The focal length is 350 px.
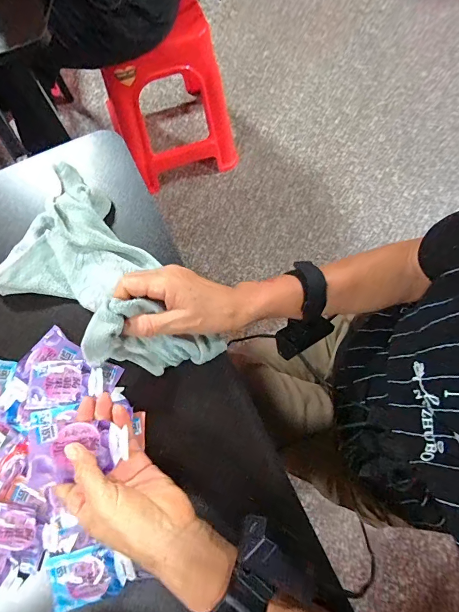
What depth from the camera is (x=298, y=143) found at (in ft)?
4.327

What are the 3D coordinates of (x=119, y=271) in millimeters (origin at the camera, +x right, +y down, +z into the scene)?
(-121, -38, 386)

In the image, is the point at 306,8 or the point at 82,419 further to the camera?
the point at 306,8

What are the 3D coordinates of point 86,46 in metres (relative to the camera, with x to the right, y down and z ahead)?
(-0.319, -0.579, 0.780)

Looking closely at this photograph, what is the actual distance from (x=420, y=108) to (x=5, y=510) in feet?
5.531

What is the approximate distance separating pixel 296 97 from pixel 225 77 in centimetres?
29.6

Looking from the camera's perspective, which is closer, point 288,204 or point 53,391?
point 53,391

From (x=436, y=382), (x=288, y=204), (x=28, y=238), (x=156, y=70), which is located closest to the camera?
(x=436, y=382)

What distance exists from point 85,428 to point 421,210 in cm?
130.2

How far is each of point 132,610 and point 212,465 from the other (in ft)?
0.466

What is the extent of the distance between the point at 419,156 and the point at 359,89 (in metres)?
0.367

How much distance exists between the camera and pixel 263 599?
264 millimetres

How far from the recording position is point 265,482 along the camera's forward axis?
34.6cm

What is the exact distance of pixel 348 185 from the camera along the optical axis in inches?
49.86

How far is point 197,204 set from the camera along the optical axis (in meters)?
1.258

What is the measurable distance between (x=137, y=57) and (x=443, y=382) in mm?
939

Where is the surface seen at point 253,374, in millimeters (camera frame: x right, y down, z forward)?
(36, 101, 518)

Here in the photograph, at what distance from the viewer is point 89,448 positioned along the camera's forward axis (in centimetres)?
30.0

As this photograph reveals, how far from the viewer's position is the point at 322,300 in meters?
0.376

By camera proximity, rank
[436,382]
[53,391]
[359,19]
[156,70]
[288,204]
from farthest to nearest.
1. [359,19]
2. [288,204]
3. [156,70]
4. [53,391]
5. [436,382]

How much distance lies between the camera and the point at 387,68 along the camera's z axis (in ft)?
4.580

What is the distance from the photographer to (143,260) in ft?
1.313

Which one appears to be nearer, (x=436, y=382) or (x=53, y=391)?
(x=436, y=382)
